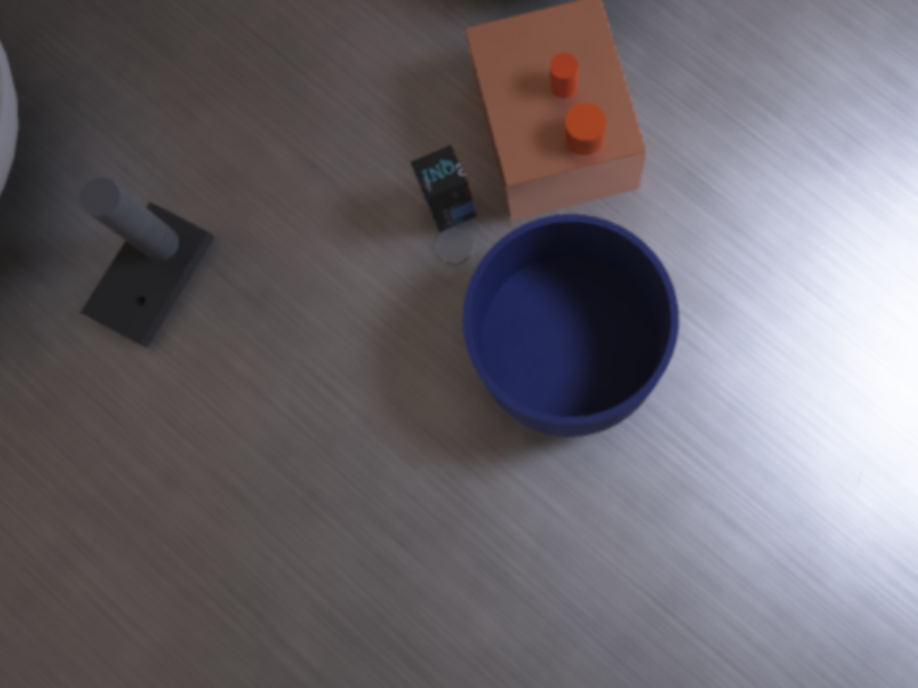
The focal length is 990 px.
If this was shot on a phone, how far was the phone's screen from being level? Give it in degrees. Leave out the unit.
13
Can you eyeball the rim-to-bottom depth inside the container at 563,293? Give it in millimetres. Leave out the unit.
50
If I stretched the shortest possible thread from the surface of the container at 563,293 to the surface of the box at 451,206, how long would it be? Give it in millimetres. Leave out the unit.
34
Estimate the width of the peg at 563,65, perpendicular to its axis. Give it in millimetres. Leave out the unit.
13
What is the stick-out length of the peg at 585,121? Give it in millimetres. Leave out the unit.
17
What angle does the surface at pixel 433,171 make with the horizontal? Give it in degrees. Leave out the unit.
0
